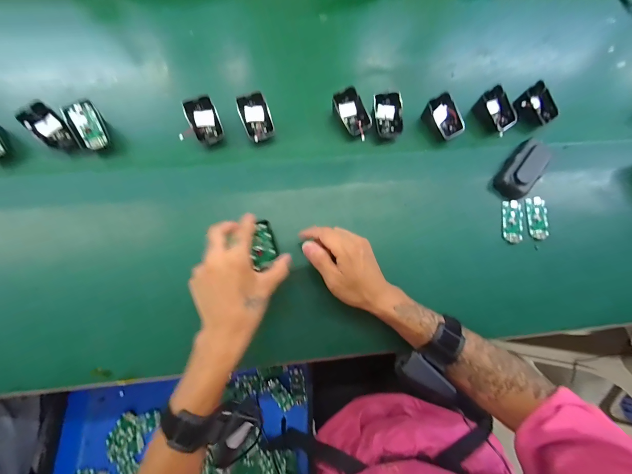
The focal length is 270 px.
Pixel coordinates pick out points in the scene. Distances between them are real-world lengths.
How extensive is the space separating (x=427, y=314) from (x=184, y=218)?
0.42 m

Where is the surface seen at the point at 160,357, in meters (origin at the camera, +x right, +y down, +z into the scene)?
(-0.228, 0.176, 0.397)

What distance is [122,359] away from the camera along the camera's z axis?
361 mm

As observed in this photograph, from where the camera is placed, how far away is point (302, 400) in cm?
54.6

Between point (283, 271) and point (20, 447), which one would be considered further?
point (20, 447)

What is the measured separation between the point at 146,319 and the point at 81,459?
14.28 inches

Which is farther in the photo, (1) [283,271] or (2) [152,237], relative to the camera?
(2) [152,237]

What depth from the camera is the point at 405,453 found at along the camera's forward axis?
1.332 feet

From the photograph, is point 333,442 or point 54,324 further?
point 333,442

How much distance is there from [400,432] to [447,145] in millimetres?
470

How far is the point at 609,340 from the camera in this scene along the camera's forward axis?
2.186 ft

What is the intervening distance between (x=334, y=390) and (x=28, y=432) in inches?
20.44

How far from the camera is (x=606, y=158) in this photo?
0.51 meters

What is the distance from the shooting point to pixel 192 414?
26.7 cm

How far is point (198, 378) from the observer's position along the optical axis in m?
0.27

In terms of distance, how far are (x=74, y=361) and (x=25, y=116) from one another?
1.173 feet

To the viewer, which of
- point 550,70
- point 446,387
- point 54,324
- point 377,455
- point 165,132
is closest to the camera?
point 446,387

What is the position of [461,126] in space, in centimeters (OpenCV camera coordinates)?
(23.5, -17.9, 43.9)

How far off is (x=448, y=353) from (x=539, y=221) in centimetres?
27.6

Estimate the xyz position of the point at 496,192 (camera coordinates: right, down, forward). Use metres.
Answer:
(0.289, -0.071, 0.434)

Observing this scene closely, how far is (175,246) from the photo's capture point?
47.2 cm

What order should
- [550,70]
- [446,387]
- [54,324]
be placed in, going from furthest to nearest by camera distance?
[550,70] → [54,324] → [446,387]

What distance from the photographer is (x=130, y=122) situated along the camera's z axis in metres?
0.44
